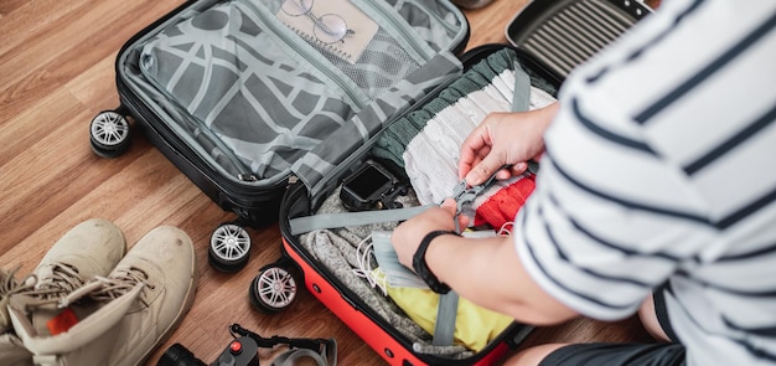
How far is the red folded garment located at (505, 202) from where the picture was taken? 1.76 m or so.
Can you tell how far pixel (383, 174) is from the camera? Depth: 1.82 m.
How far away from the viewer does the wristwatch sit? Close to 1.51 m.
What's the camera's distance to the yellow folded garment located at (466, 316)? Somewhere near 1.69 m.
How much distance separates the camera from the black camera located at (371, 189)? That's 1.80 m.
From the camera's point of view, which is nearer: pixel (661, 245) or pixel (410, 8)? Looks like pixel (661, 245).
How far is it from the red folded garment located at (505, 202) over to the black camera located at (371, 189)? About 0.22 m.
